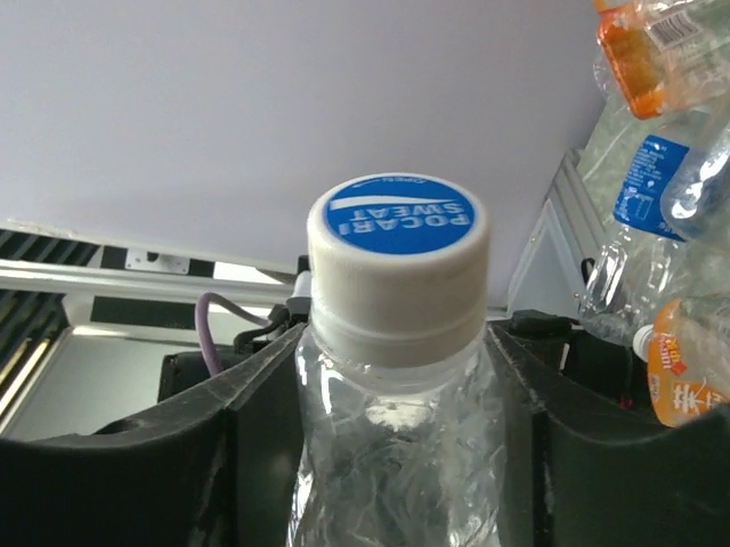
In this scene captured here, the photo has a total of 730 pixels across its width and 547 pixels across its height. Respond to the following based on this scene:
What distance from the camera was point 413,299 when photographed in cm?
9.0

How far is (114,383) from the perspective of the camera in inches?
116.55

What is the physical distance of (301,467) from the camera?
0.123 m

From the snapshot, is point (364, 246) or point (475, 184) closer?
point (364, 246)

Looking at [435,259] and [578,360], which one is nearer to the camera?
[435,259]

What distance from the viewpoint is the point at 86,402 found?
9.485 feet

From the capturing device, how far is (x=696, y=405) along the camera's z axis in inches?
11.29

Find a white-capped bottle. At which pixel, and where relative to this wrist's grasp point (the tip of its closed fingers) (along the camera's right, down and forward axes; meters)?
[397,343], offset (-0.005, -0.005, -0.055)

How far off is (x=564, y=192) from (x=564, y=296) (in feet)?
0.455

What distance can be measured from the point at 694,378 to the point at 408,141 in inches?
16.85

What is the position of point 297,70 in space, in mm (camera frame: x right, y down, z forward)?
(-76, -231, 569)

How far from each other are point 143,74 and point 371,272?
2.071 ft

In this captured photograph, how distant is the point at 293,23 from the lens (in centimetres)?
52.7

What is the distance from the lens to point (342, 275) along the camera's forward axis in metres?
0.093

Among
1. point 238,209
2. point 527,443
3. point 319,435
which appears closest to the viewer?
point 527,443

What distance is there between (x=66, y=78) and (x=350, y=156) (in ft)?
1.157

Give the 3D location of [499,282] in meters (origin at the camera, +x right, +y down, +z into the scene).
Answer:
(0.218, 0.014, 0.785)

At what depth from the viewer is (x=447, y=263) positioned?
0.089 m
